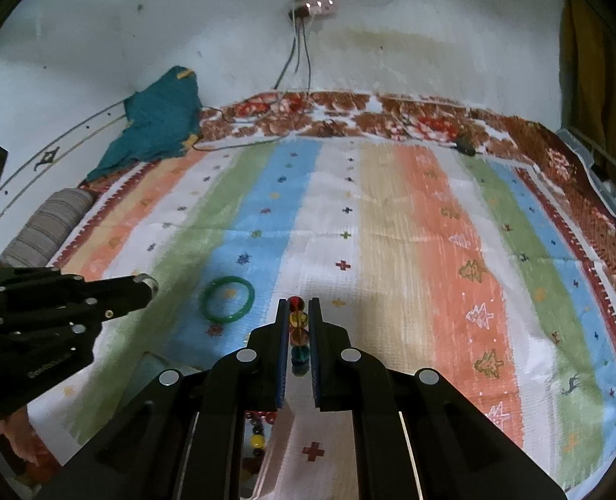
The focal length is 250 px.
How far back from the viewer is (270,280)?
0.323 m

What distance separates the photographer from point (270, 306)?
29.6 centimetres

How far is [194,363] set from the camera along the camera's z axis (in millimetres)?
242

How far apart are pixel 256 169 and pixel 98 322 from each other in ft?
1.683

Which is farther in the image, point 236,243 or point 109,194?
point 109,194

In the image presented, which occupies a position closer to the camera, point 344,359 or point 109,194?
point 344,359

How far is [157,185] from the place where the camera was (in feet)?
1.823

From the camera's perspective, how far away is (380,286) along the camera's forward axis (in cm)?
30.0

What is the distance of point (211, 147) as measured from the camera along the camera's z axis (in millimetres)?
695

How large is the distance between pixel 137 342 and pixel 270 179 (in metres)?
0.404

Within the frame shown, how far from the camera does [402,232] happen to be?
14.34 inches

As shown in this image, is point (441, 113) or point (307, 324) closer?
point (307, 324)

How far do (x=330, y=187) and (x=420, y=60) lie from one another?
0.720 meters

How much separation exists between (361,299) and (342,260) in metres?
0.067

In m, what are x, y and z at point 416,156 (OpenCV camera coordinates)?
(0.276, -0.235, 0.561)

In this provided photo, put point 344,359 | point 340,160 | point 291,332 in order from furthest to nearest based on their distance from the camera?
point 340,160, point 291,332, point 344,359

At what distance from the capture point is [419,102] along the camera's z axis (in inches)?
29.24

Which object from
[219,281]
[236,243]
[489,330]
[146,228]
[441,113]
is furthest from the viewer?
[441,113]

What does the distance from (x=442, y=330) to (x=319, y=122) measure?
0.720m

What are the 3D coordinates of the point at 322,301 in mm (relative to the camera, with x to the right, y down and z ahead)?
(18, 62, 293)

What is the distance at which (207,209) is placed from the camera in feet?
1.496

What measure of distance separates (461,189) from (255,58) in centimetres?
89.0

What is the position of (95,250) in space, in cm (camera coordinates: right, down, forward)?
(-45.5, 0.2, 39.4)
